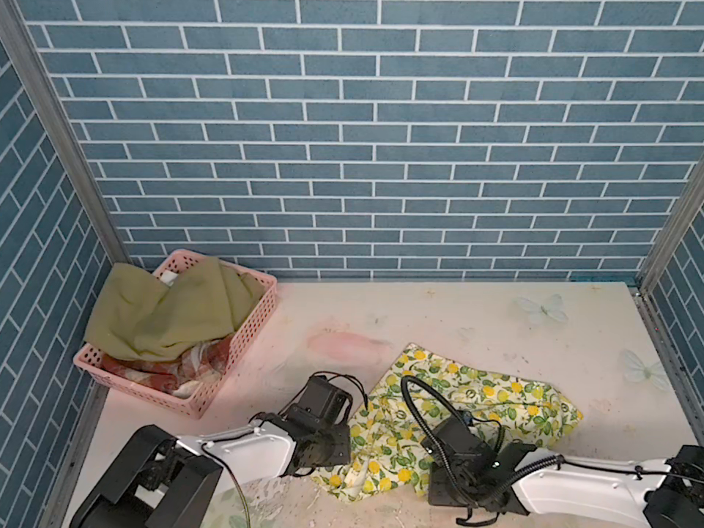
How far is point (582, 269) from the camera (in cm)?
126.3
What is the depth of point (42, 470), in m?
0.94
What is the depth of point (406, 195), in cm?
109.9
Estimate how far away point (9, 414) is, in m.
0.85
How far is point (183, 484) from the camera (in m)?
0.48
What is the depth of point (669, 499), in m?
0.47
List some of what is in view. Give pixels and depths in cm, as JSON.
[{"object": "olive green skirt", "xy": [132, 315], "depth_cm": 108.2}, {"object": "red patterned skirt", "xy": [202, 362], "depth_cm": 93.0}]
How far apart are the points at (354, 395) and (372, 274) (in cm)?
53.3
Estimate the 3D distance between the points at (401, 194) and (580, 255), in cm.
45.2
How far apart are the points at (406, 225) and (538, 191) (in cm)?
27.7
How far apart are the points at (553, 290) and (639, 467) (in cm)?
75.9
